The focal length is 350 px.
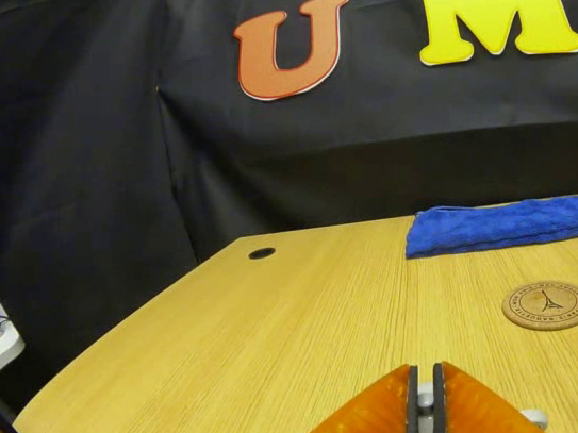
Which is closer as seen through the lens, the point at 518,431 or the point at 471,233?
the point at 518,431

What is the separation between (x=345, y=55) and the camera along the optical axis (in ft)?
2.241

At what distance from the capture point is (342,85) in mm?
692

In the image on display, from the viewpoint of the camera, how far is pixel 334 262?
0.525 m

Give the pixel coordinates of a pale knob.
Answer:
[534, 418]

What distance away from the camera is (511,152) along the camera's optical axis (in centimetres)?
54.0

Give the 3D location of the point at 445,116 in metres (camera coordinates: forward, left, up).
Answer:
(0.588, -0.290, 0.229)

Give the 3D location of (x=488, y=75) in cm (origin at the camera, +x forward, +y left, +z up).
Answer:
(52.9, -35.6, 32.9)

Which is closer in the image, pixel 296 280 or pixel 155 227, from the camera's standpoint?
pixel 296 280

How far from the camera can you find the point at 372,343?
28.0 centimetres

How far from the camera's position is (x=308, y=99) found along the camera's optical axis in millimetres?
736

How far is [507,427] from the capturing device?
70 mm

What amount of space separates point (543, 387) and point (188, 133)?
980 millimetres

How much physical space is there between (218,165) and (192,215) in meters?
0.182

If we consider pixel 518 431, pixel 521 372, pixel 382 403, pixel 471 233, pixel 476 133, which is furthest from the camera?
pixel 476 133

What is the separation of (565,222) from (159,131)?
3.285ft

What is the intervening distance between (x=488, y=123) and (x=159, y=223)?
0.855 meters

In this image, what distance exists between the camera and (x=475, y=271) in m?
0.358
